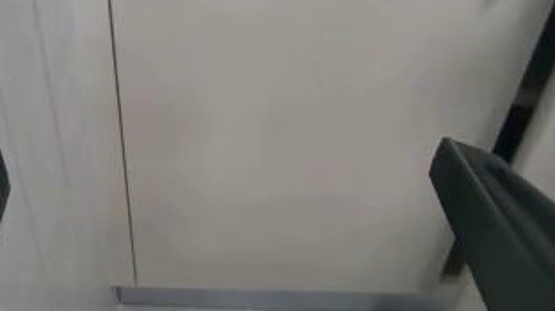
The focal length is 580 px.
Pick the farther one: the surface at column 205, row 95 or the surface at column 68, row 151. The surface at column 205, row 95.
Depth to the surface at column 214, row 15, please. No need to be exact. 530 millimeters.
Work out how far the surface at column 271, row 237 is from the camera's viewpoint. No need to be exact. 720 millimeters.
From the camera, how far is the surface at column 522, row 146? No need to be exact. 672 millimeters.
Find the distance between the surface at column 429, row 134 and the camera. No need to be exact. 643 millimeters.
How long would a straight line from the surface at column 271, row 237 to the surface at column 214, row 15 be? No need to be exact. 301 millimeters.
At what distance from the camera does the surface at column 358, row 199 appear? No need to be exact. 692 millimeters.
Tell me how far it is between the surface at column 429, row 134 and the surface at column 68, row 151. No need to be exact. 372 millimeters.
